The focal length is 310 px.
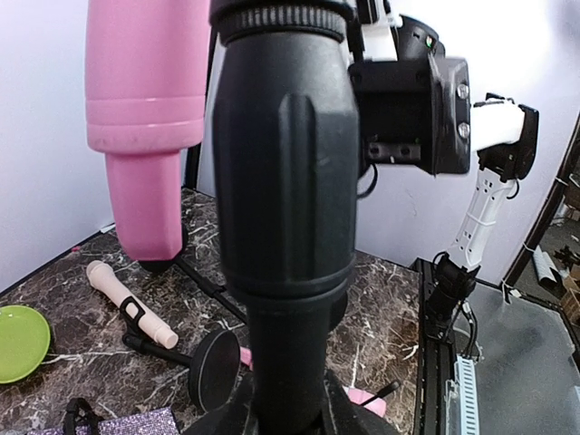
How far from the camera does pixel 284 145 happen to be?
0.139 feet

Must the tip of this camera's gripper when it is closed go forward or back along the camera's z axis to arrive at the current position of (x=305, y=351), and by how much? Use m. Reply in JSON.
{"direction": "back", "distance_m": 0.035}

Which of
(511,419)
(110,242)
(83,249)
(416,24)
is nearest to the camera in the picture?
(416,24)

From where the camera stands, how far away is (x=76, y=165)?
20.80 inches

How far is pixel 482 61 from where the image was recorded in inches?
21.64

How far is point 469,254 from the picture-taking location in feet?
1.635

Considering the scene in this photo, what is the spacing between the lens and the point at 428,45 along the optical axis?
0.216 metres

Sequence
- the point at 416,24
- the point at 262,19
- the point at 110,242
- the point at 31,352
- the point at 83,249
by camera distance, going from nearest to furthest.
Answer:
the point at 262,19, the point at 416,24, the point at 31,352, the point at 83,249, the point at 110,242

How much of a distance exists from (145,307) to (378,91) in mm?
415

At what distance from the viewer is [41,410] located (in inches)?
10.37

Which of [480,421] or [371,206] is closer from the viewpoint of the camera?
[480,421]

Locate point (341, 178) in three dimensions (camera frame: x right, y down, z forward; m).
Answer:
(0.009, -0.006, 0.047)

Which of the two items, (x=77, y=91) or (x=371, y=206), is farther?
(x=371, y=206)

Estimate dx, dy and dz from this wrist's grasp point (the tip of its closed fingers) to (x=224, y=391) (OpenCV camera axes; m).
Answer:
(-0.078, 0.171, 0.266)

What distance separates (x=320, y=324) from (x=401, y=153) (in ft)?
0.509

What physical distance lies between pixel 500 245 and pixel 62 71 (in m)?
1.079

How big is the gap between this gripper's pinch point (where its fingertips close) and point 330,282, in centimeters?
6.0

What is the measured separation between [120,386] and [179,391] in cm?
8.5

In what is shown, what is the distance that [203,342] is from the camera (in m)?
0.331

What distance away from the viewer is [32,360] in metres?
0.311

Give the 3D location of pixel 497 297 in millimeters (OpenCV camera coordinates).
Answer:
(592, 217, 699)

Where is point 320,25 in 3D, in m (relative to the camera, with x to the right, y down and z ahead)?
(0.006, -0.031, 0.043)

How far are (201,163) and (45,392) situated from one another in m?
0.780

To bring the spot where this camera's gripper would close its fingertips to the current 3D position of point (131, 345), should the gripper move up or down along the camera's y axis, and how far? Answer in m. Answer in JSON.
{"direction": "down", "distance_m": 0.130}

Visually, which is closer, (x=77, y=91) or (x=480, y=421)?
(x=480, y=421)

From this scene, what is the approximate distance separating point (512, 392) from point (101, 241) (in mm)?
902

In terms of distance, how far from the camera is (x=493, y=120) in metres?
0.318
